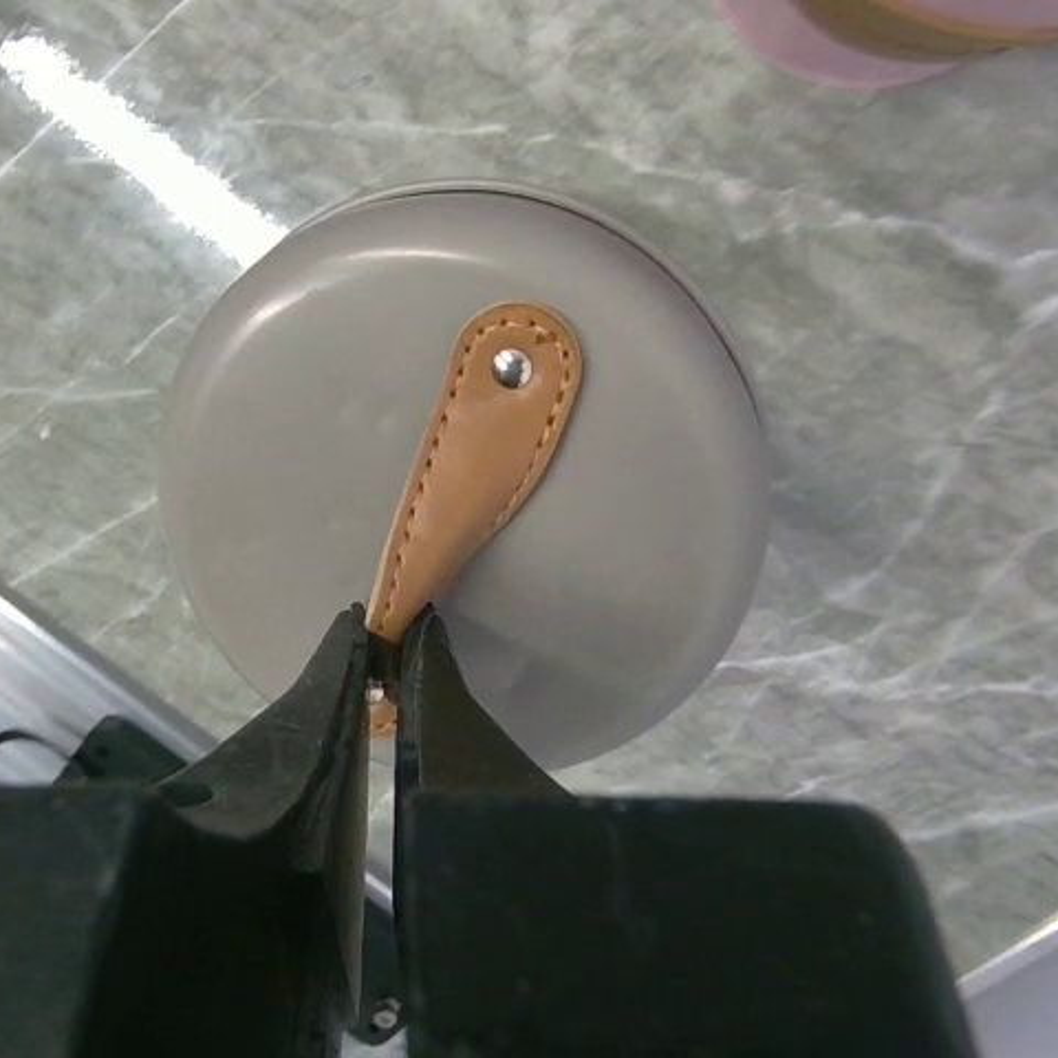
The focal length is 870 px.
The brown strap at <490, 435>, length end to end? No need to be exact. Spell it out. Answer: forty-six millimetres
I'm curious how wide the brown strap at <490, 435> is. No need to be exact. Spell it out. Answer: eighteen millimetres
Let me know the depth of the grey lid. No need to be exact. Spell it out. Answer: one hundred forty-four millimetres
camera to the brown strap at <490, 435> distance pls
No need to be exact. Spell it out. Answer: one hundred thirty-two millimetres
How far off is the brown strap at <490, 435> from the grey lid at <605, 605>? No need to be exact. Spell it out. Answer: thirty-six millimetres
